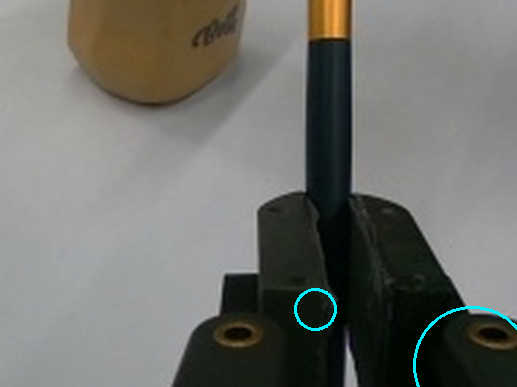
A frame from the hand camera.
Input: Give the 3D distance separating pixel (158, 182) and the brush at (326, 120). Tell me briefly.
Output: Approximately 6.5 inches.
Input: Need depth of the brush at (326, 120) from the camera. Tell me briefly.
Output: 3.6 inches, roughly.
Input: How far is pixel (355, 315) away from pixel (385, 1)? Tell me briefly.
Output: 12.3 inches
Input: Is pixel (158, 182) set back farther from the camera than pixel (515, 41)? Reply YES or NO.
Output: NO
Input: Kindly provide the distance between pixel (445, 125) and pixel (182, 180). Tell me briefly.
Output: Straight line: 5.2 inches.
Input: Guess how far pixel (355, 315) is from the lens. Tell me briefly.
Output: 3.4 inches.
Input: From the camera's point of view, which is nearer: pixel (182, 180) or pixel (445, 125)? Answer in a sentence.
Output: It looks like pixel (182, 180) is nearer.
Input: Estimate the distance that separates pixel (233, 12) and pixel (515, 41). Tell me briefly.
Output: Around 7.0 inches.
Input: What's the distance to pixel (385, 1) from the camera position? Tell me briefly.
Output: Somewhere near 14.3 inches.
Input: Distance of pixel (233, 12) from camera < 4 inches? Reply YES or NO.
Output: NO
